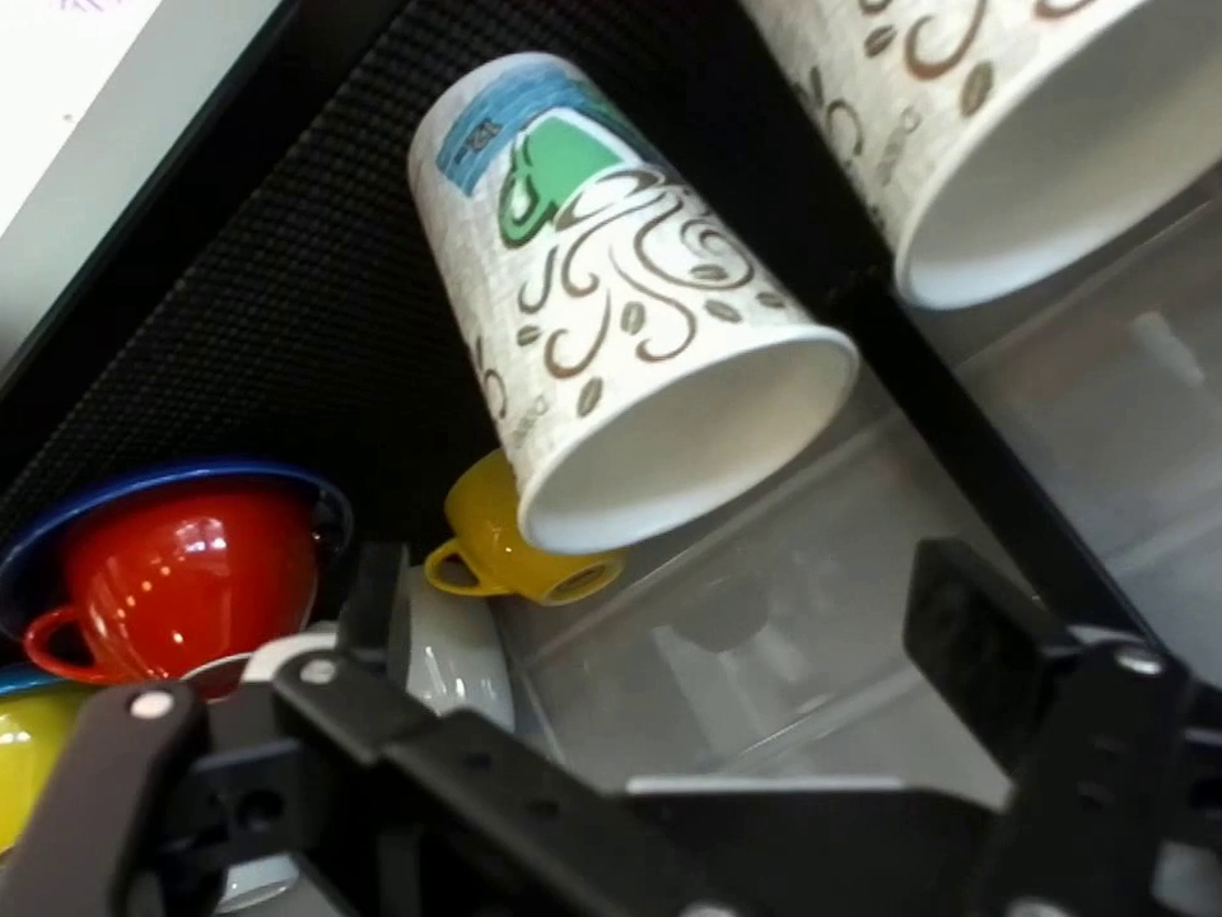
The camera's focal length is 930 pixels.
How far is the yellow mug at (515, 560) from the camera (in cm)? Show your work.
Actual size: about 7.6 cm
Edges: (445, 500), (566, 603)
Size in the image = sqrt((566 - 445)^2 + (603 - 500)^2) = 159 px
Depth = focal length * actual size / size in the image = 930 * 7.6 / 159 = 44.5 cm
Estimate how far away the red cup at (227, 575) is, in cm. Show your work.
Actual size: about 8.8 cm
Edges: (67, 589), (317, 568)
Size in the image = sqrt((317 - 67)^2 + (589 - 568)^2) = 251 px
Depth = focal length * actual size / size in the image = 930 * 8.8 / 251 = 32.6 cm
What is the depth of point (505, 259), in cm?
21.5
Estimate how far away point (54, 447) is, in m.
0.30
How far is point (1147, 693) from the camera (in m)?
0.11
